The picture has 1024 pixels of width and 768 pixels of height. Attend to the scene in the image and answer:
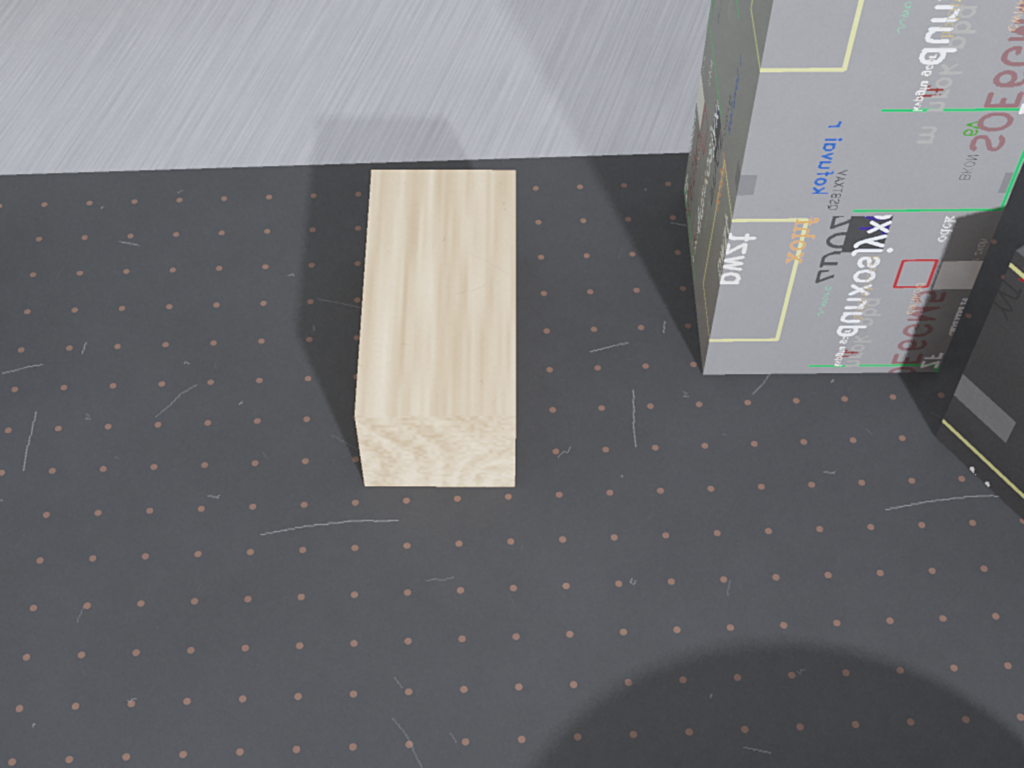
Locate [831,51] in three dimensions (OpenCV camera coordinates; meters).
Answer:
(0.073, -0.076, 0.356)

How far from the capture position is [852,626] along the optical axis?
0.418 meters

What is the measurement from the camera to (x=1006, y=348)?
0.403 metres

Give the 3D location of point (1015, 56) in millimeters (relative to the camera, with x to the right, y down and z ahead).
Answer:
(116, -76, 359)

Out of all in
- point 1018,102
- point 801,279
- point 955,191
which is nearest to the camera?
point 1018,102

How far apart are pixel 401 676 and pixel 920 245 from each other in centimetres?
17.9

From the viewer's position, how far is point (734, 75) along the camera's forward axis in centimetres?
39.9

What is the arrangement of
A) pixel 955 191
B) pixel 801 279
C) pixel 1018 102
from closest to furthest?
pixel 1018 102 → pixel 955 191 → pixel 801 279

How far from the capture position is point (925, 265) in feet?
1.385

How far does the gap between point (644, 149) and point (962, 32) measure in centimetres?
17.4

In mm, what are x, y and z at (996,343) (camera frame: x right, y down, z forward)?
(127, -11, 406)

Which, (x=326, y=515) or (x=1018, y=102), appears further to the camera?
(x=326, y=515)

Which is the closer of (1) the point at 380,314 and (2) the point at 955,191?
(2) the point at 955,191

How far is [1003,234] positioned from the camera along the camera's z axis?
49.6 cm

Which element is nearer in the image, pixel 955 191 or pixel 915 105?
pixel 915 105

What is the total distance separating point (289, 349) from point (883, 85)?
7.69 inches

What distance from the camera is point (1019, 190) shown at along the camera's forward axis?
1.661 ft

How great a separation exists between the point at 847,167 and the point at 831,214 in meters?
0.018

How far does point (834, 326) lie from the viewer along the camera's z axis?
44.4cm

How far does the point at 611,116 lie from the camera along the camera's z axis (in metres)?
0.524

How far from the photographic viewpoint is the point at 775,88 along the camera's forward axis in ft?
1.200

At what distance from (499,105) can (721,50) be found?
12.3 cm

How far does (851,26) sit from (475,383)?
0.446ft
